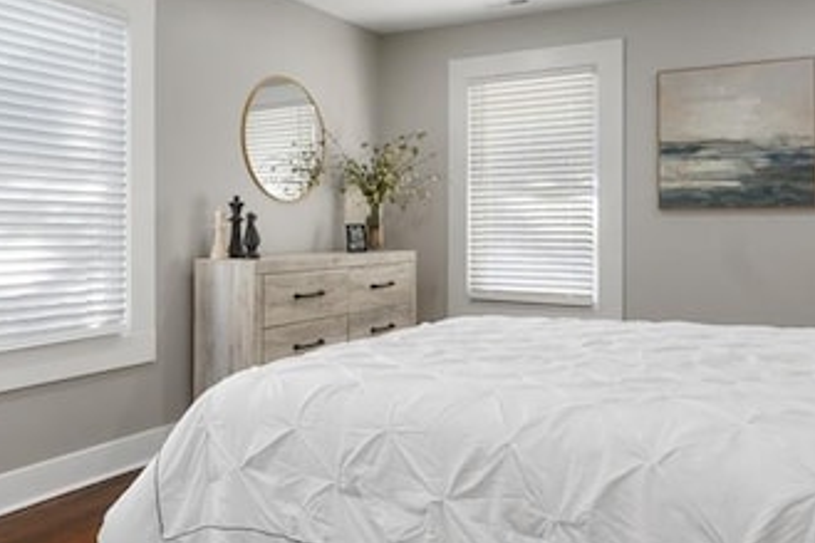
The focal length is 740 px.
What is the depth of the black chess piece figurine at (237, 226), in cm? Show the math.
Edges: (236, 194), (236, 258)
True size ≈ 33.9 cm
Size in the image = 258 - 194 = 64 px
Distance = focal length · true size / size in the image = 740 · 33.9 / 64 = 392.0 cm
